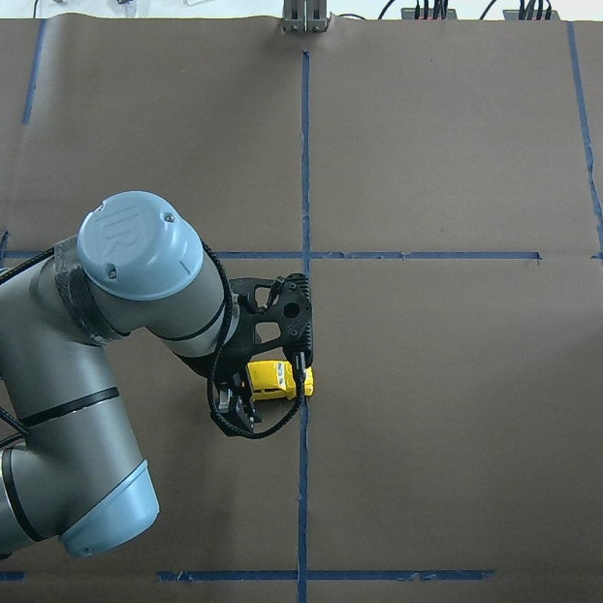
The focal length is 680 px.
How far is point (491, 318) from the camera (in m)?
0.864
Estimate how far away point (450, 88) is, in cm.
99.3
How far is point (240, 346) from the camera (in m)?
0.589
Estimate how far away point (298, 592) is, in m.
0.752
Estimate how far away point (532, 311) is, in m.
0.871
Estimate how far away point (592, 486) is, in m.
0.794
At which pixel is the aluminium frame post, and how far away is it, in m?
(304, 10), 0.990 m
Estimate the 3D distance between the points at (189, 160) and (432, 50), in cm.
40.6
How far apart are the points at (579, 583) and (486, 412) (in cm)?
21.4
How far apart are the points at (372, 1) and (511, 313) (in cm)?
66.8
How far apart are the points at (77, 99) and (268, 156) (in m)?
0.293
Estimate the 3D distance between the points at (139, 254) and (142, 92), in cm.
62.1
